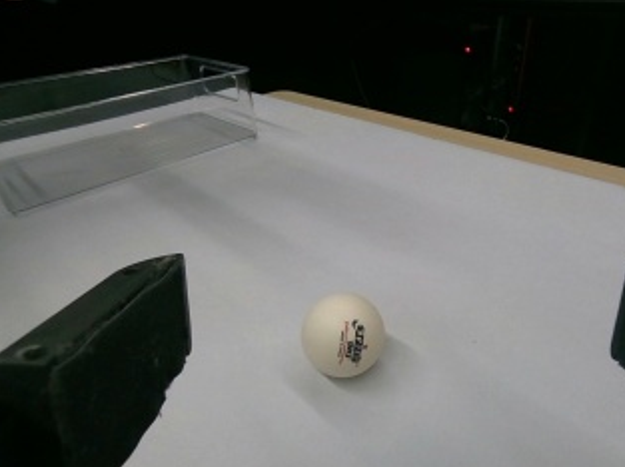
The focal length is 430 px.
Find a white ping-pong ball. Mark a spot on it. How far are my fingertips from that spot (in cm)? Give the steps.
Where the fingertips would meet: pixel (390, 268), depth ≈ 11.2 cm
White ping-pong ball: pixel (344, 334), depth ≈ 19.2 cm
Ahead = object depth - fingertip depth = 19.2 - 11.2 = 8.0 cm
Right of the fingertips ≈ -1.4 cm
Down from the fingertips ≈ 3.5 cm
Straight-line distance = √(ahead² + right² + down²) = √(8.0² + (-1.4)² + 3.5²) = 8.8 cm
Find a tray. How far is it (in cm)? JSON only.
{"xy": [62, 132], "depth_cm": 35.9}
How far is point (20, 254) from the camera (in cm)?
32.1
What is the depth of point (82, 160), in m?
0.383
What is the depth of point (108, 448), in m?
0.063
